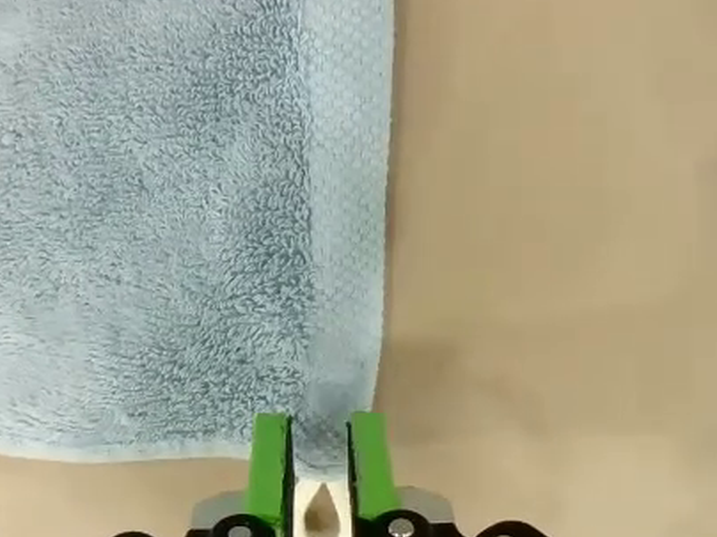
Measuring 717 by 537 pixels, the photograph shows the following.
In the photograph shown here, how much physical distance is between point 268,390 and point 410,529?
2.80 inches

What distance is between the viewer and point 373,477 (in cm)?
12.0

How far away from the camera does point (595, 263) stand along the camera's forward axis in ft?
0.496

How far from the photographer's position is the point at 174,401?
16.6 cm

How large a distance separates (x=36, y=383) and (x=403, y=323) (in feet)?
0.343

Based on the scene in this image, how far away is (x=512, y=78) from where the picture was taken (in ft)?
0.446

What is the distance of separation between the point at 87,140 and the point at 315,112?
0.179 feet

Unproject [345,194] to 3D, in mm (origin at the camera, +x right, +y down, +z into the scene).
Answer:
(-3, -17, 146)

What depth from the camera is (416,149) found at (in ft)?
0.467

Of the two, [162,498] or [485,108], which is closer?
[485,108]

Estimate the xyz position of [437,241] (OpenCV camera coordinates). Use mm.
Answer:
(18, -6, 150)

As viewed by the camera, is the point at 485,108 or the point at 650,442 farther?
the point at 650,442

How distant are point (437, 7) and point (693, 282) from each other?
94 mm

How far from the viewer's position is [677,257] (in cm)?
15.0

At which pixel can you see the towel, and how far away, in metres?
(59,147), 0.142 metres

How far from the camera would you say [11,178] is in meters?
0.144

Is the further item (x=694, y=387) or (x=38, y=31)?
(x=694, y=387)

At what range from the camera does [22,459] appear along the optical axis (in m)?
0.176
